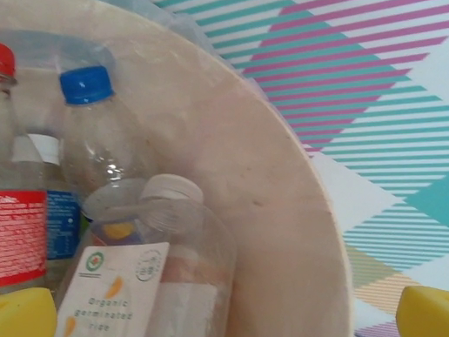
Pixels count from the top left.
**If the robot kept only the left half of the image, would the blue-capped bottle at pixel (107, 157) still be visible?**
Yes

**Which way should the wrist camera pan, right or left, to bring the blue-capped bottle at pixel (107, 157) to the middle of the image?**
Left

